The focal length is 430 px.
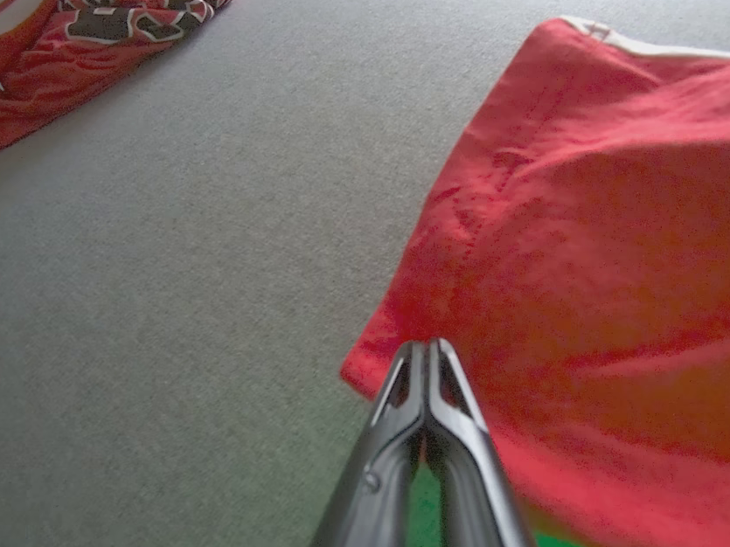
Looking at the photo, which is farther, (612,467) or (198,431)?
(198,431)

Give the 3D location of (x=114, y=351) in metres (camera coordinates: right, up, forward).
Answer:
(-0.096, -0.030, 0.178)

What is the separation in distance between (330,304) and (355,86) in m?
0.139

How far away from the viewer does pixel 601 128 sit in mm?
125

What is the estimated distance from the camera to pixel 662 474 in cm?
9.3

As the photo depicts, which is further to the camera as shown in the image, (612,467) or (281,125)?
(281,125)

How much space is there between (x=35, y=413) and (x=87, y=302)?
4.7 cm

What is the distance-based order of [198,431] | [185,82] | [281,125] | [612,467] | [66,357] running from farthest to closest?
1. [185,82]
2. [281,125]
3. [66,357]
4. [198,431]
5. [612,467]

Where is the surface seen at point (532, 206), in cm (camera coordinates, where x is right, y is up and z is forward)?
(4.8, 1.9, 11.9)

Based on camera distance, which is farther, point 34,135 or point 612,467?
point 34,135

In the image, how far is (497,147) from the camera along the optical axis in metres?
0.133

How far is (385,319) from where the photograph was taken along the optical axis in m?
0.126

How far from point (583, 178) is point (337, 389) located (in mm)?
98

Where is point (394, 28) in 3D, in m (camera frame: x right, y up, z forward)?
(0.019, 0.152, 0.268)

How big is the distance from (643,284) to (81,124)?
32.7 cm

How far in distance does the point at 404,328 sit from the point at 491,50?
18.0 centimetres

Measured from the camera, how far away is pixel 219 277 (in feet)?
0.600

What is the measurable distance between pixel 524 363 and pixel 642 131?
0.074 meters

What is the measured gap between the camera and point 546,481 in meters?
0.099

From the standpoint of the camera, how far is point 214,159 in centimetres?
23.1

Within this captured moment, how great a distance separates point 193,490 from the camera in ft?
0.455

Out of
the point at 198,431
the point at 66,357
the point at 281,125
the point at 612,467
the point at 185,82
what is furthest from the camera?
the point at 185,82

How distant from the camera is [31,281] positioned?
0.220 metres
